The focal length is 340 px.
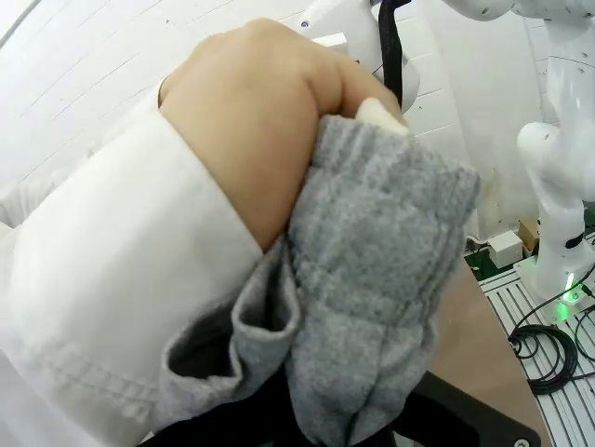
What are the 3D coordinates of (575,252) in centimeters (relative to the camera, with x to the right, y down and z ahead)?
(60.3, 5.6, 54.4)

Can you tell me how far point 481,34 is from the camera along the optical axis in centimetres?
129.1

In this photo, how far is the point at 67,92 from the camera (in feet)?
5.02

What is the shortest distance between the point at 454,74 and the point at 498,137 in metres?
0.42

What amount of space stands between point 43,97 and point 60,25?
1.499 feet

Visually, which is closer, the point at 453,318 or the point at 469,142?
the point at 453,318

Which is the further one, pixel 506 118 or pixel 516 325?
pixel 506 118

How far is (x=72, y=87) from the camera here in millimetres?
1518

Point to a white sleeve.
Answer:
(112, 278)

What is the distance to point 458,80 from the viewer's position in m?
1.42

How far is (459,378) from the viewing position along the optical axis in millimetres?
460

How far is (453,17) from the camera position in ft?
4.17

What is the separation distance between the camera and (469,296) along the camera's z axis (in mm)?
594

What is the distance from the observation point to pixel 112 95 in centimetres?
156.2

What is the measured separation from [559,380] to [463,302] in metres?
0.27

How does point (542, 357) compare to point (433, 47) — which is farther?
point (433, 47)

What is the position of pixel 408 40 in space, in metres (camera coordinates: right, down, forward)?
(0.534, -0.885, 1.369)

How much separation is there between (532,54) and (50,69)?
2704mm
